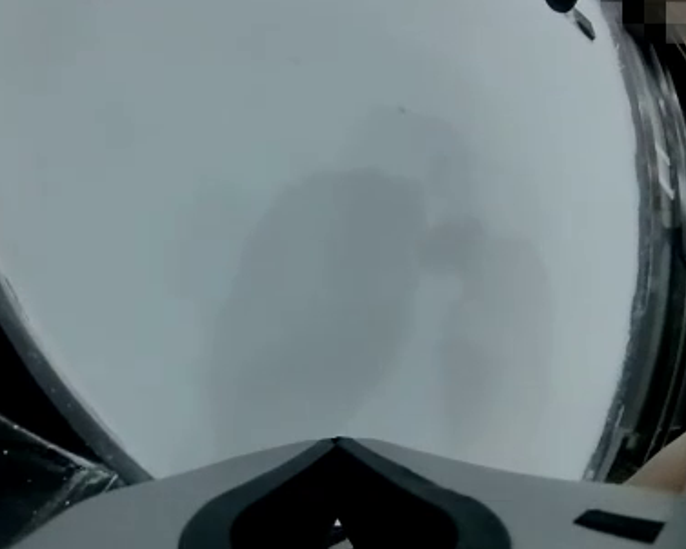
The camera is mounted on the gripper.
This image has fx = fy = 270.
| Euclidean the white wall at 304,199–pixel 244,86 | 19 cm |
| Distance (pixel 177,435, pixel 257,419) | 10 cm |
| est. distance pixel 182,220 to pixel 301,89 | 23 cm |
